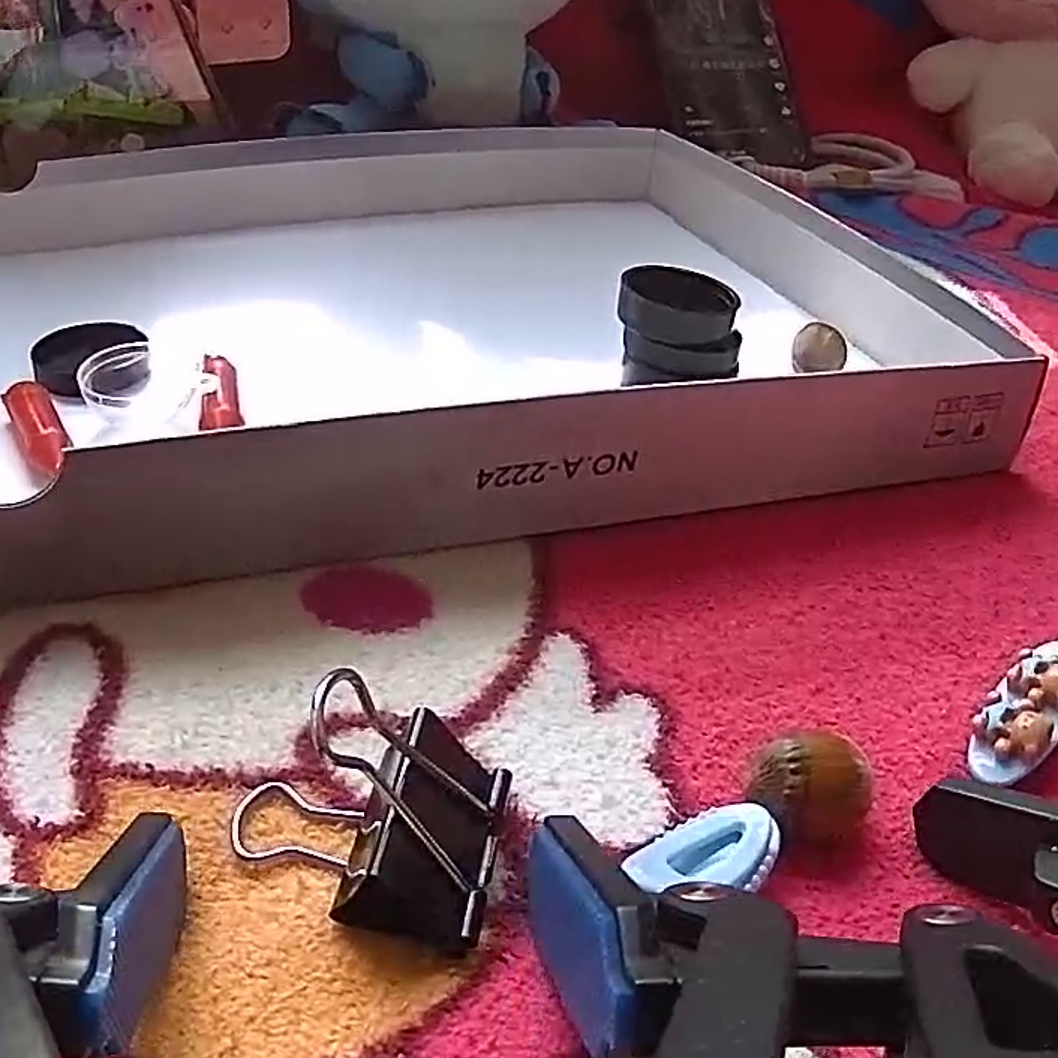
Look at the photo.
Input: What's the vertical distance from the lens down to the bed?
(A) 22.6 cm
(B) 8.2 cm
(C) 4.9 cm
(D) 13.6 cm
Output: (D)
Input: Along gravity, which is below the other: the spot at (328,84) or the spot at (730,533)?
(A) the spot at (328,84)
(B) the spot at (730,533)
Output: (B)
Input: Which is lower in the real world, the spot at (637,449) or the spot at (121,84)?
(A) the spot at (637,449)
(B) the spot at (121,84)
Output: (A)
